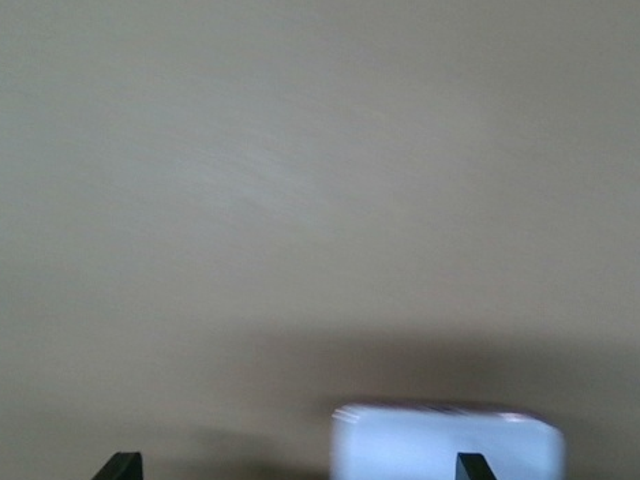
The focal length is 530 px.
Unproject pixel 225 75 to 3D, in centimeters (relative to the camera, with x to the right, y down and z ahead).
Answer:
(-3.5, -6.1, 20.1)

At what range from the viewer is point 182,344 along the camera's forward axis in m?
0.20

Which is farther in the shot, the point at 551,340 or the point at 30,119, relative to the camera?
the point at 30,119

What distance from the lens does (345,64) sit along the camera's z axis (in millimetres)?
197

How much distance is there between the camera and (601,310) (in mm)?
186

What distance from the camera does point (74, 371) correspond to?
8.04 inches

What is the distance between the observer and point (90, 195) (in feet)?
0.67

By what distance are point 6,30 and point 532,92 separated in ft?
0.66

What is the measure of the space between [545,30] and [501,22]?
1.6cm

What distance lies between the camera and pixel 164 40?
20.4 cm

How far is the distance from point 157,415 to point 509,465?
131 mm

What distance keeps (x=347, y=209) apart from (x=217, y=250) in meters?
0.05

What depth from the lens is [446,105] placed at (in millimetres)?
193

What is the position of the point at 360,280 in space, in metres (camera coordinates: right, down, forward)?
(0.015, 0.015, 0.195)

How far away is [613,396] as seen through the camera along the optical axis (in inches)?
7.29

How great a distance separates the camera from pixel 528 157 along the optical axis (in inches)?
7.47

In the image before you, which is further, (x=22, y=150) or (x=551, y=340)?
(x=22, y=150)

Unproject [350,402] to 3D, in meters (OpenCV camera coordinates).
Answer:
(0.011, 0.061, 0.194)

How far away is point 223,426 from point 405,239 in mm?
99

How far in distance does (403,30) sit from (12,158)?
15.6 cm
